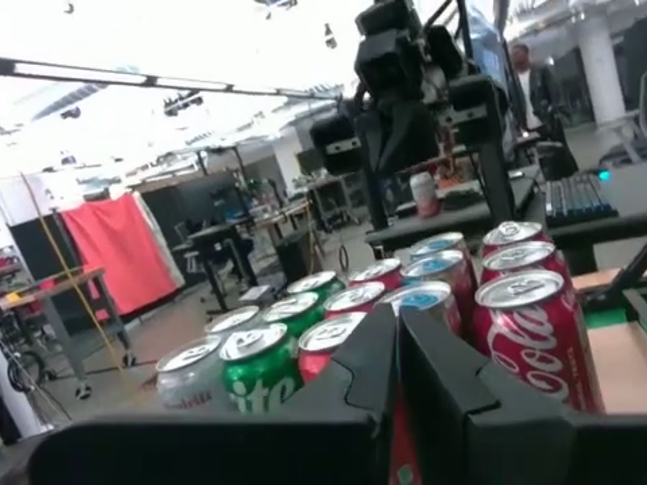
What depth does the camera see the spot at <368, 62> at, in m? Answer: 0.403
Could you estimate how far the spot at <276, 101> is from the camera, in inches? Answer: 210.8
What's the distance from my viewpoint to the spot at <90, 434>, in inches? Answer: 1.4
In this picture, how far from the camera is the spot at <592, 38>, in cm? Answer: 410.6
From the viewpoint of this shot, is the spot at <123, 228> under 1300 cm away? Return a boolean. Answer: true
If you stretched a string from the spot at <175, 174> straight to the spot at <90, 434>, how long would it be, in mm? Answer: 5666
